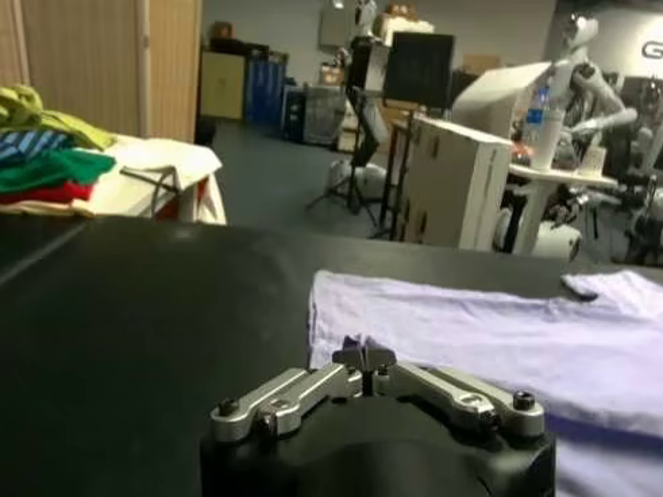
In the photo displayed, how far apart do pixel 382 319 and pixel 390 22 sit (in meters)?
6.972

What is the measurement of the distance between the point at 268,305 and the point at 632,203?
1661mm

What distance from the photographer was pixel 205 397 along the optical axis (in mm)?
309

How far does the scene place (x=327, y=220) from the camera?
3.210m

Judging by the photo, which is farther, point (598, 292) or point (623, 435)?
point (598, 292)

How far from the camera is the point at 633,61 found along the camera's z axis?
6010 mm

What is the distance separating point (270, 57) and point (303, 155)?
8.815 ft

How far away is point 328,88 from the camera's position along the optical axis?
579.3cm

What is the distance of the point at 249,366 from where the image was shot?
13.61 inches

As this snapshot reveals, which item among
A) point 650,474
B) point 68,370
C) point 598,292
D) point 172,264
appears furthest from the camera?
point 598,292

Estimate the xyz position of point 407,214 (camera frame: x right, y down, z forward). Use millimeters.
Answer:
(332, -151, 1940)

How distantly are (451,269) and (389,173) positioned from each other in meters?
2.925

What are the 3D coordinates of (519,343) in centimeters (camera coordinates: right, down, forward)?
(17.7, 9.0, 41.2)

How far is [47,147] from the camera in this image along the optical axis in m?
0.644

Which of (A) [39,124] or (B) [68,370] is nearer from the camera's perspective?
(B) [68,370]

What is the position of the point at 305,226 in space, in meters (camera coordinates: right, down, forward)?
(-0.175, -0.153, 3.065)

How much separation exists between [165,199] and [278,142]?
519.8 cm

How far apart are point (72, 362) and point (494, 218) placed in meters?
1.264

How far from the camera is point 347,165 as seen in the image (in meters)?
3.925

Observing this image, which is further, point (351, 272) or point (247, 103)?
point (247, 103)

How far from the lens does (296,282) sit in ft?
1.583

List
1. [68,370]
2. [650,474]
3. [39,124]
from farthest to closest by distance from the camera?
1. [39,124]
2. [68,370]
3. [650,474]

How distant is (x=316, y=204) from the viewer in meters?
3.540
